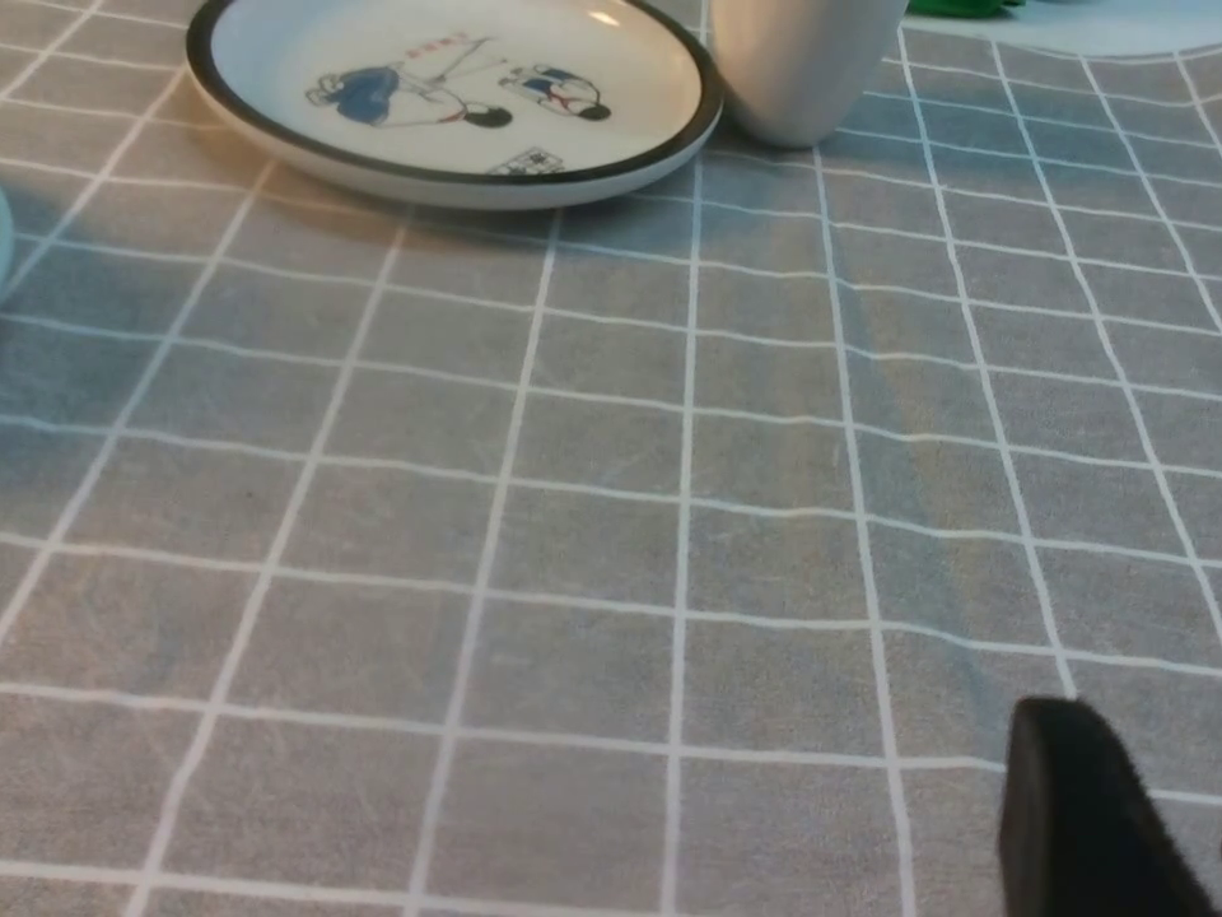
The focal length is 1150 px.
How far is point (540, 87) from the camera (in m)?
0.457
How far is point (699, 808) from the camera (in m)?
0.245
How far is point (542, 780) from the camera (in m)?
0.243
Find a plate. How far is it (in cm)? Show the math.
Position in the image: (451, 103)
Endpoints: (209, 105), (722, 105)
Apparent size = 722 - 209 = 513 px
Real size ≈ 17.6 cm
Distance = focal length · real size / apparent size = 1150 · 17.6 / 513 = 39.5 cm
